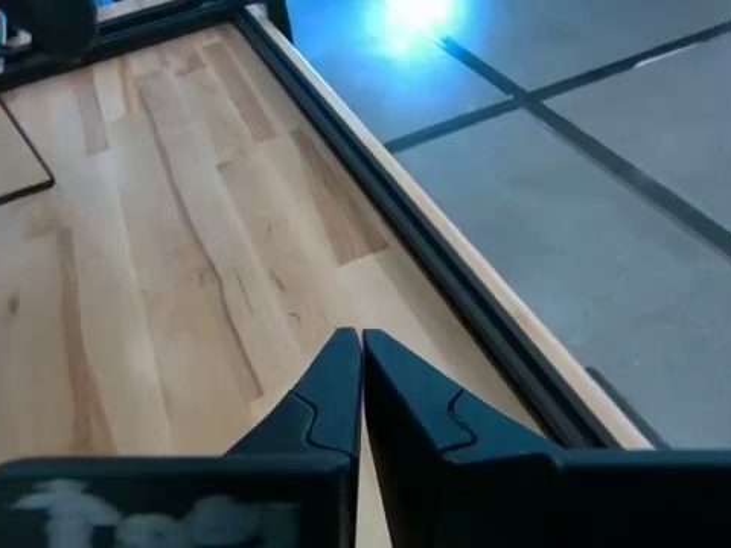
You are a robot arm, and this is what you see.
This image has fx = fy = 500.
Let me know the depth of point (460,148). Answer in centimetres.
Approximately 184.9cm.

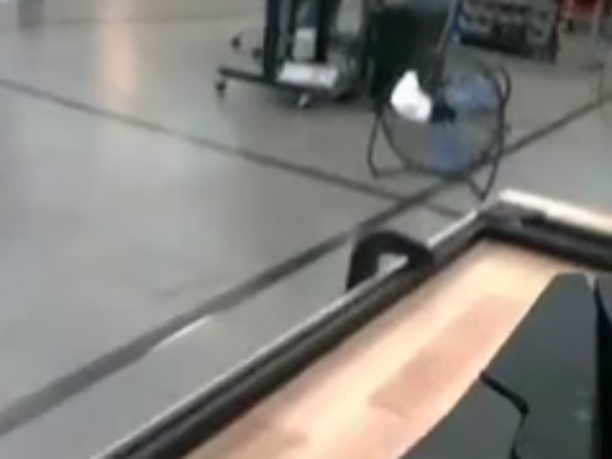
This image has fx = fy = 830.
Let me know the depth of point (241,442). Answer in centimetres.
Approximately 51.6cm.

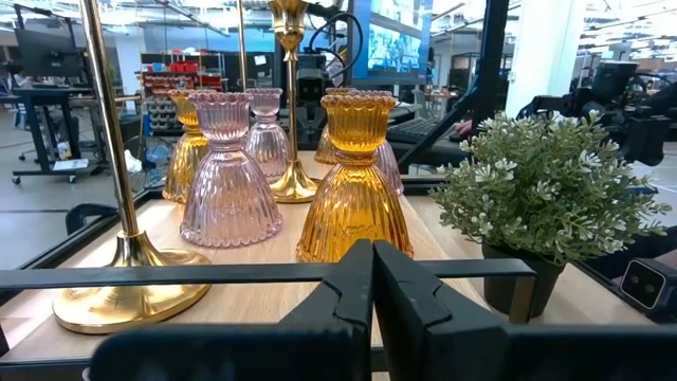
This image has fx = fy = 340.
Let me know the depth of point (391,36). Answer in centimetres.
Approximately 130.2cm.

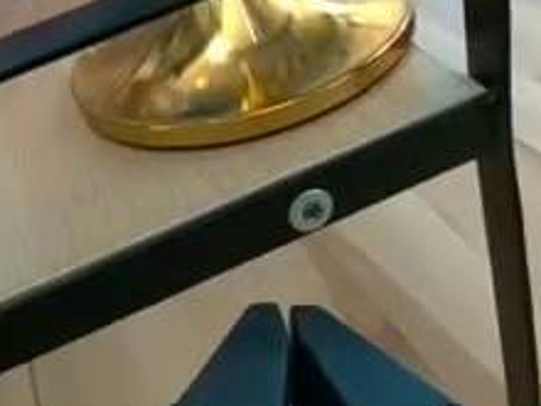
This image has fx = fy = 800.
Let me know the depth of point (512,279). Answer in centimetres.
Approximately 15.4cm.

